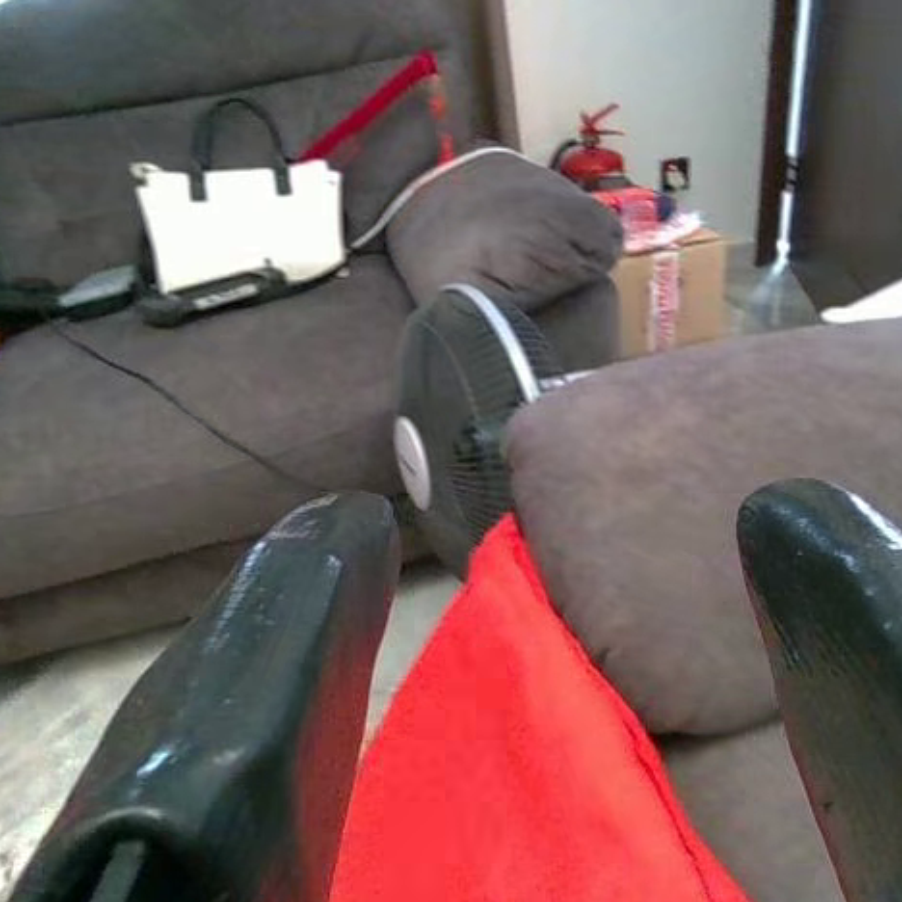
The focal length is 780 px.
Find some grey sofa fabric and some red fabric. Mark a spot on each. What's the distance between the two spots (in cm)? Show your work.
Grey sofa fabric: pixel (504, 226), depth ≈ 96.7 cm
Red fabric: pixel (513, 798), depth ≈ 42.0 cm
Offset in the image plane ≈ 46.6 cm
Depth offset = 96.7 − 42.0 = 54.7 cm
Total distance = √(offset in the image plane² + depth offset²) = √(46.6² + 54.7²) = 71.9 cm
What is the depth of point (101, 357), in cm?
101.3
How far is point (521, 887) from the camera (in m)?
0.39
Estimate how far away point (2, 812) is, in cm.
96.4
